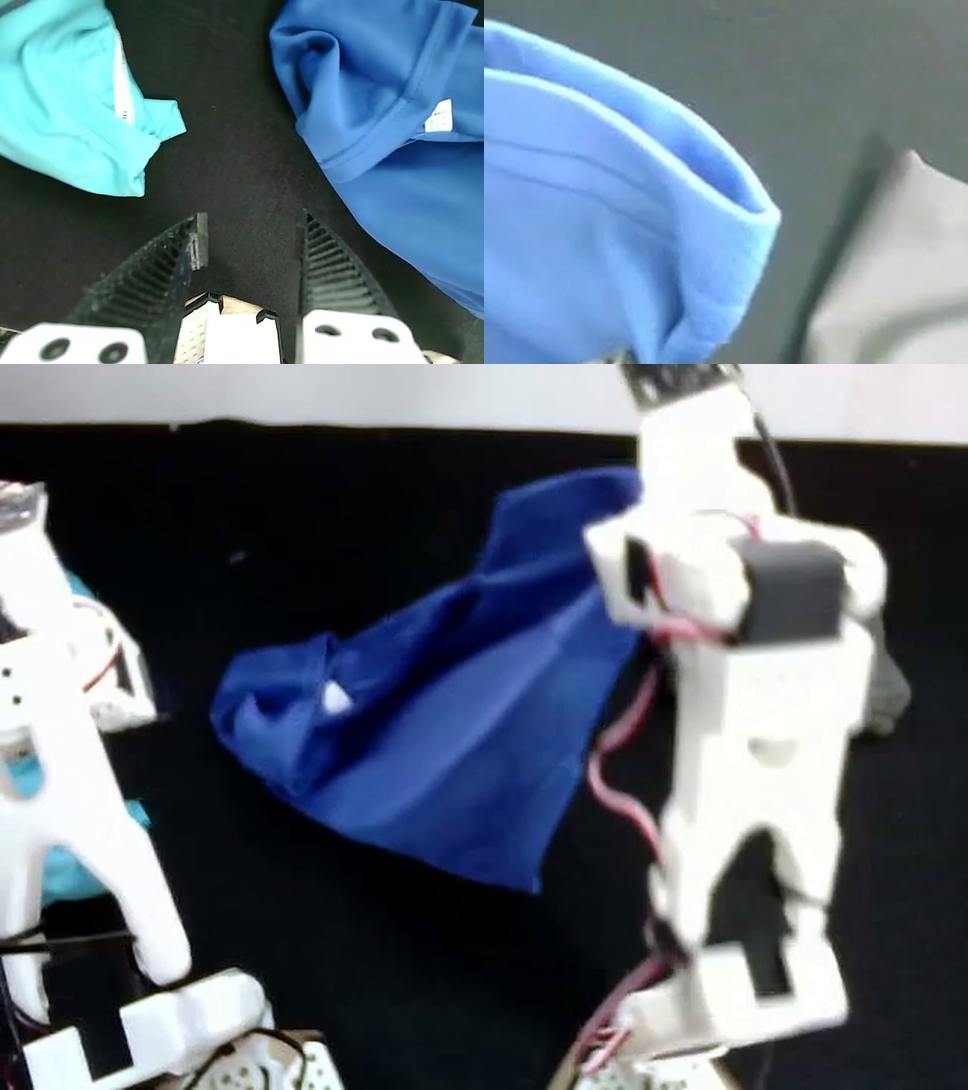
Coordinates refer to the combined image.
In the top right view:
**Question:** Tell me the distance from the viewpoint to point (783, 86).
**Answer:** 409 millimetres

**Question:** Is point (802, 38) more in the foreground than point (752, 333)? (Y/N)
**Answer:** N

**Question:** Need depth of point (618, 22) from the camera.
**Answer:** 405 millimetres

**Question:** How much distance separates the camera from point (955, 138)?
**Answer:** 416 millimetres

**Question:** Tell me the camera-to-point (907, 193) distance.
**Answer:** 374 millimetres

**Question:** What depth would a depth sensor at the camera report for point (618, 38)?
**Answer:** 403 millimetres

